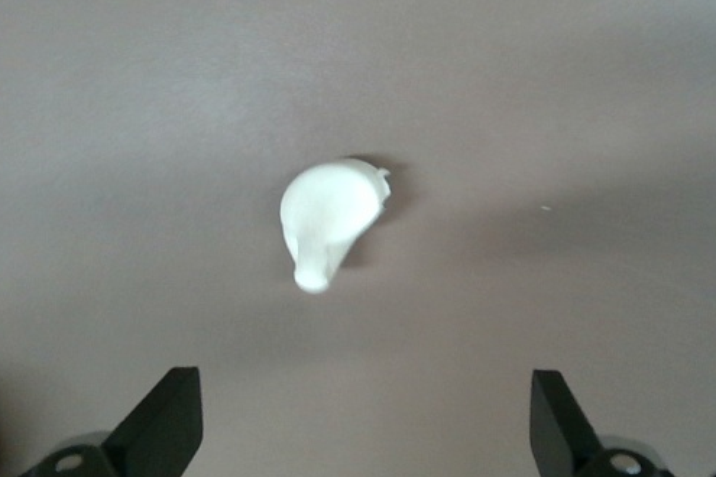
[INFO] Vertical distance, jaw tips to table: 13 centimetres
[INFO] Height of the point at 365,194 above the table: 3 centimetres
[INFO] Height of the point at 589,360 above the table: 0 centimetres
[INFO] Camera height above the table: 27 centimetres
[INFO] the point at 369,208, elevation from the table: 3 centimetres
